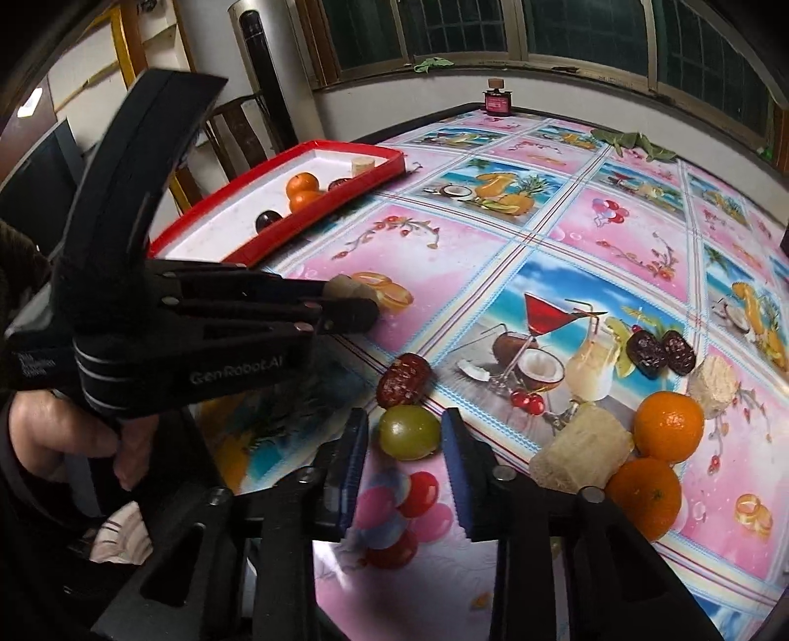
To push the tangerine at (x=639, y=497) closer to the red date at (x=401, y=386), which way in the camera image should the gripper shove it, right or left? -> left
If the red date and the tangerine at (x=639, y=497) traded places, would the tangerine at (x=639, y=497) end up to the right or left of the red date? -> left
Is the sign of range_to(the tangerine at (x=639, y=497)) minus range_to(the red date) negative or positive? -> negative
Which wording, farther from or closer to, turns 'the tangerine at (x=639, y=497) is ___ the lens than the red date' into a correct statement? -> closer to
